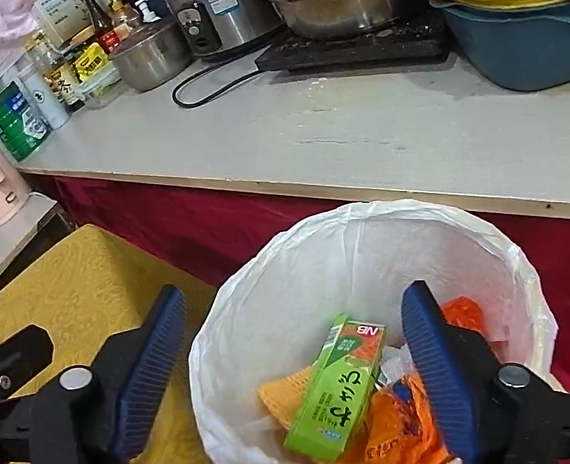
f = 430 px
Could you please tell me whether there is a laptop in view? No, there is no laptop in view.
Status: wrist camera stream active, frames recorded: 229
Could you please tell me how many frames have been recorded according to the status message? 229 frames
quick q: the point at (254,5) farther from cam than the point at (222,460)? Yes or no? yes
Compare the depth of the white counter at (430,142) and the white-lined trash bin at (527,267). Which is farther? white counter
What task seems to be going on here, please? Throwing away rubbish.
Compute the depth difference, the point at (22,326) minus the green carton at (340,389). Answer in cm. Number only. 14.9
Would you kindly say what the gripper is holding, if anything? Nothing; its jaws are open.
